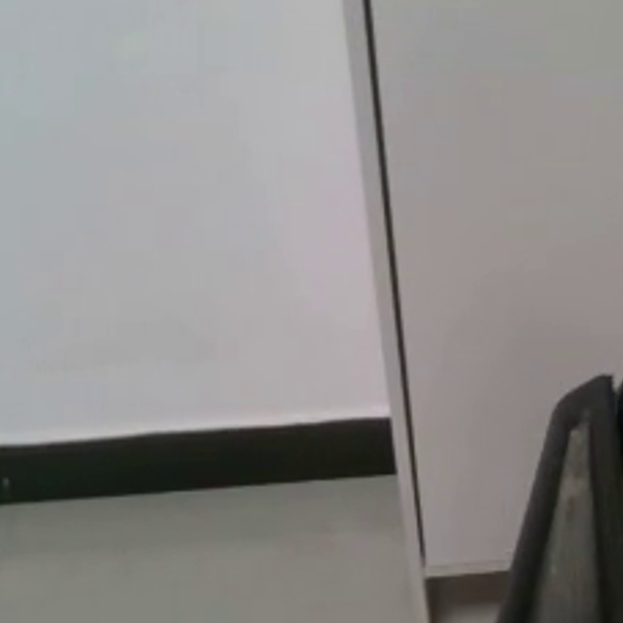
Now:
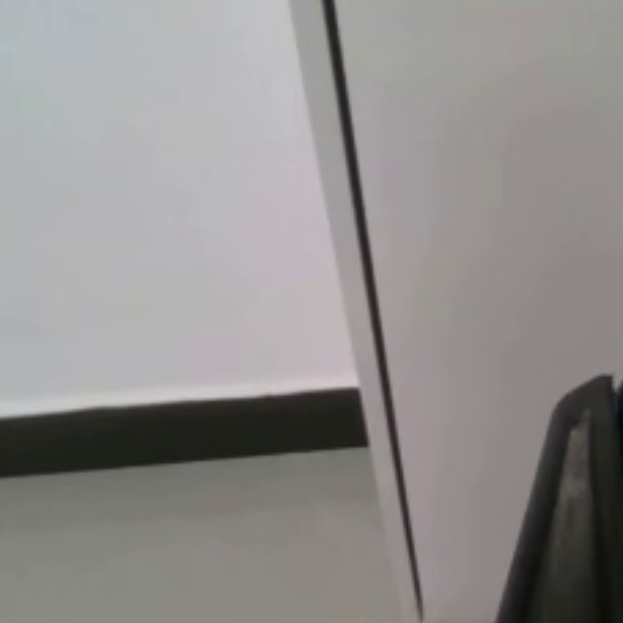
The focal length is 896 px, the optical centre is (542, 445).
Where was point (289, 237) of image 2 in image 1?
[327, 284]
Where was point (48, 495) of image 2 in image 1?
[105, 514]
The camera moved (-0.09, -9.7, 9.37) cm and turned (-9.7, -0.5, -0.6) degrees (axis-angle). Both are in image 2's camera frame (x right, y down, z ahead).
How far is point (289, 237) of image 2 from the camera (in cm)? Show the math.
In image 1: (327, 284)
Lens distortion: small
With the camera's turn undone = (327, 284) rotated by (9.7, 0.5, 0.6) degrees = (328, 119)
Disparity in y = 119 − 237 = -118 px
Pixels from centre = 119 − 445 = -326 px
Depth = (focal length × move down − pixels from centre × move ahead) / disparity = (896 × (-9.7) − (-326) × 9.37) / (-118) = (-8691.2 − (-3054.62)) / (-118) = -5636.58 / (-118) = 47.8 cm
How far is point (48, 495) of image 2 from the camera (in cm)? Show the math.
In image 1: (105, 514)
Lens distortion: small
With the camera's turn undone = (105, 514) rotated by (9.7, 0.5, 0.6) degrees = (114, 357)
Disparity in y = 357 − 495 = -138 px
Pixels from centre = 357 − 445 = -88 px
Depth = (focal length × move down − pixels from centre × move ahead) / disparity = (896 × (-9.7) − (-88) × 9.37) / (-138) = (-8691.2 − (-824.56)) / (-138) = -7866.64 / (-138) = 57.0 cm
